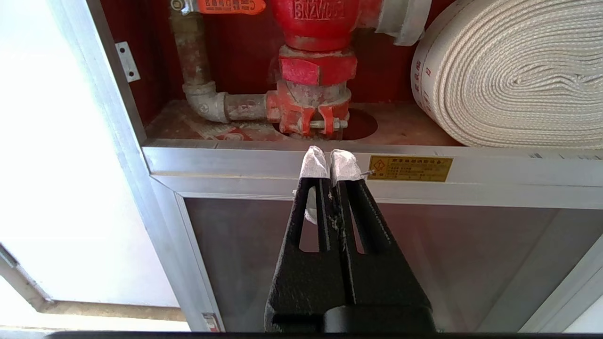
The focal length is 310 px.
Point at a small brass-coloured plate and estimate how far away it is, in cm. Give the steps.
Position in the image: (413, 168)
Edge pixels: (369, 167), (449, 170)
Apparent span = sqrt((449 - 369)**2 + (170 - 167)**2) = 80 px
Physical span ~ 9.2 cm
Distance = focal length * physical span / apparent span = 310 * 9.2 / 80 = 35.6 cm
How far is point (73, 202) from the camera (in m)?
0.73
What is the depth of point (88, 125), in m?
0.60
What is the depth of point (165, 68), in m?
0.46
